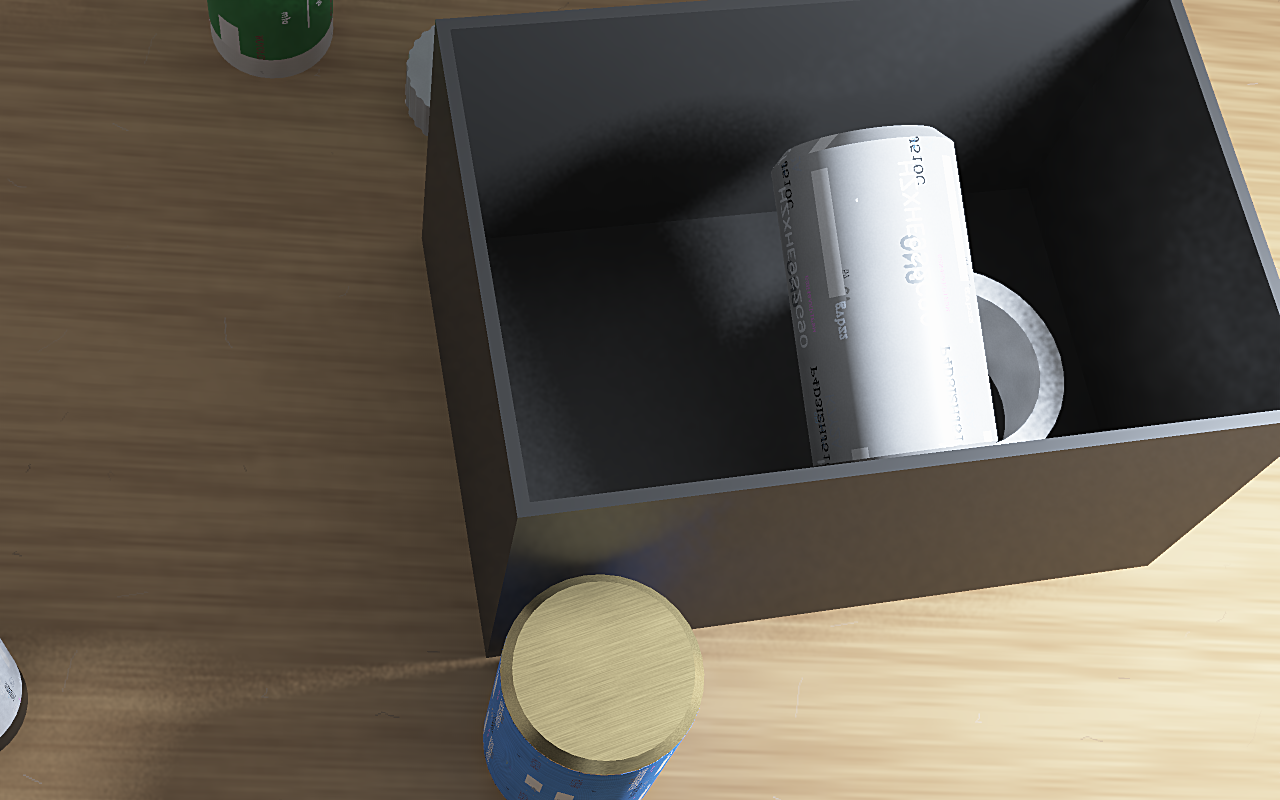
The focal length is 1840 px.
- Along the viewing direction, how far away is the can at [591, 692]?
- approx. 0.653 meters
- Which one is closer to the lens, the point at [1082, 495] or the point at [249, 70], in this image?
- the point at [1082, 495]
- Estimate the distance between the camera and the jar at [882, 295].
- approx. 0.704 meters
